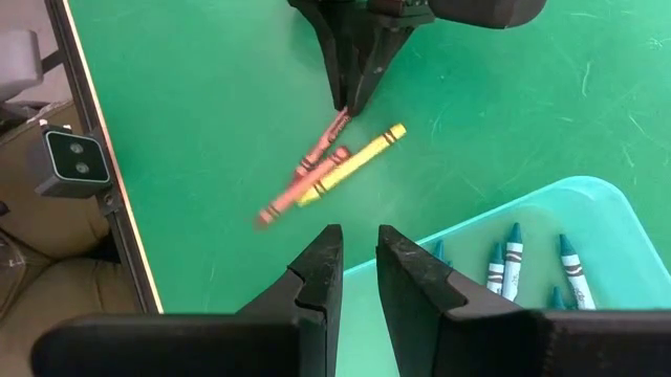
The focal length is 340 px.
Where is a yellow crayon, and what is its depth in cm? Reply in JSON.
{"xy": [394, 134], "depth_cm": 23.8}
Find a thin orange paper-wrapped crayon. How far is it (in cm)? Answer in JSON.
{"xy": [268, 215], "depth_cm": 25.7}
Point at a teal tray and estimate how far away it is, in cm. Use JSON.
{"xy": [619, 257], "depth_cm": 19.8}
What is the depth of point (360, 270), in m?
0.233
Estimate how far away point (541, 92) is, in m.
0.219
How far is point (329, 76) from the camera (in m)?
0.240
